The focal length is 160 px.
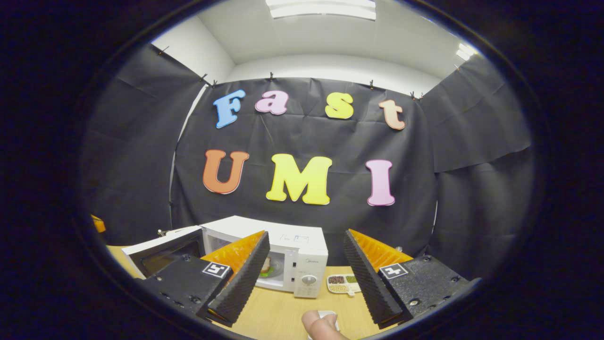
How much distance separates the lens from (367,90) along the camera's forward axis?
912 mm

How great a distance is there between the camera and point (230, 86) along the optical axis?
885 mm

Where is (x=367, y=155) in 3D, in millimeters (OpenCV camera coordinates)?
(375, -117, 821)

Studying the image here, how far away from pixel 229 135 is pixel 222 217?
56.7cm

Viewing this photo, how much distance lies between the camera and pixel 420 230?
645mm

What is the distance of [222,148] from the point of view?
824mm

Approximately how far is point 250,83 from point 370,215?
130.1cm

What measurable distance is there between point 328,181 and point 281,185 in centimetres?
26.2

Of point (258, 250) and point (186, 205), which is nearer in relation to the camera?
point (258, 250)

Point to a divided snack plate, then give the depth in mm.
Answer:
(341, 282), 429 mm

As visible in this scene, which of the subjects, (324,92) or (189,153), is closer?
(189,153)

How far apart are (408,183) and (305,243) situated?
729 mm

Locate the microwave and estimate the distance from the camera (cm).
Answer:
(306, 257), 34.6 cm

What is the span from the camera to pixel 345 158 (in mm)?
833

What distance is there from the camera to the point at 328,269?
0.561 meters

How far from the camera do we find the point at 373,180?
78.0cm

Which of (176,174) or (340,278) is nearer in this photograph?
(340,278)

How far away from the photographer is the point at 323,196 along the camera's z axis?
31.36 inches

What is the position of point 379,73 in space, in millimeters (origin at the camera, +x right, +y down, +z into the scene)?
(890, -1318, 1203)
